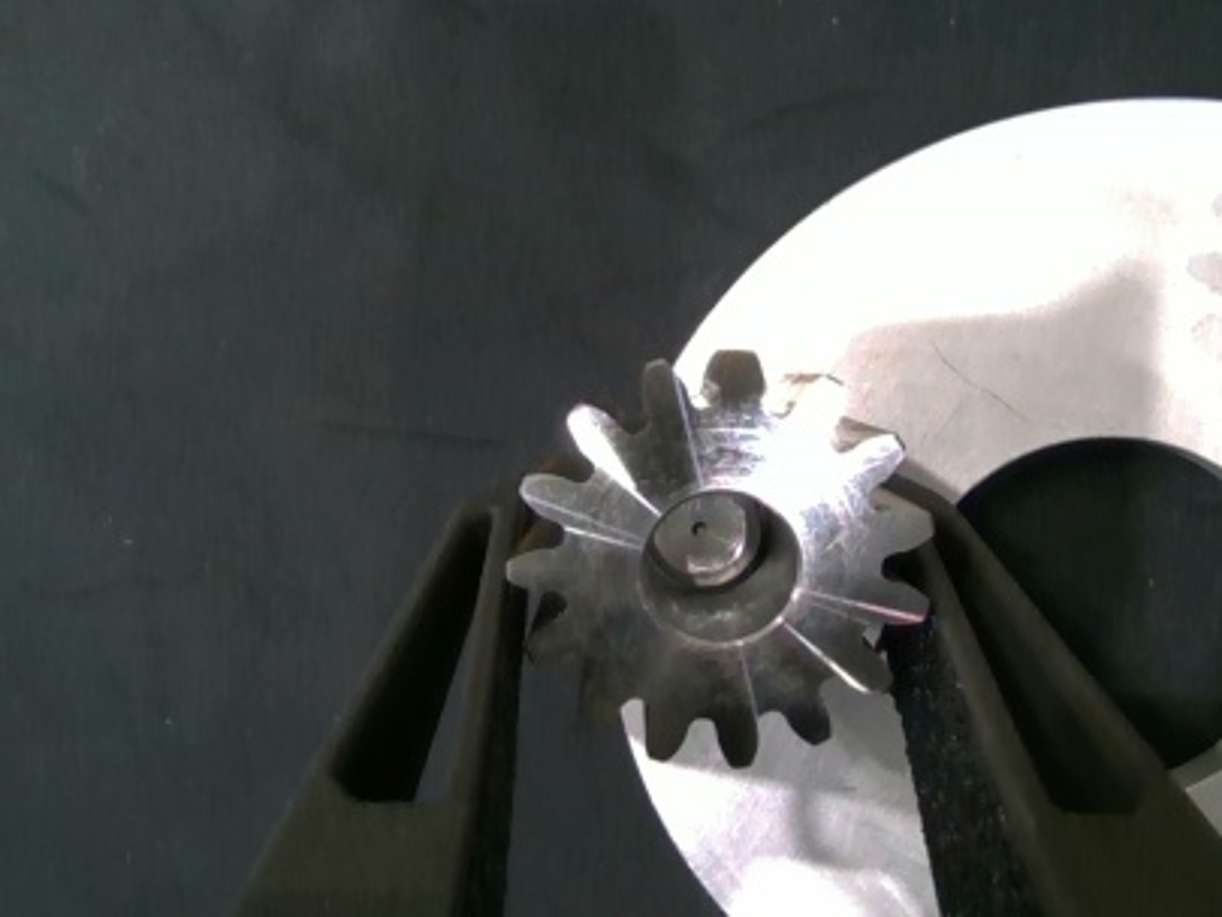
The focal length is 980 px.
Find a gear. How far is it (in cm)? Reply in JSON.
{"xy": [722, 586], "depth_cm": 10.7}
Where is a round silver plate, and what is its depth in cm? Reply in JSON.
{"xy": [1030, 285], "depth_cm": 12.4}
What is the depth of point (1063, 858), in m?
0.074
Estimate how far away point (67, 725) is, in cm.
17.5
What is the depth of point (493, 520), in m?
0.108
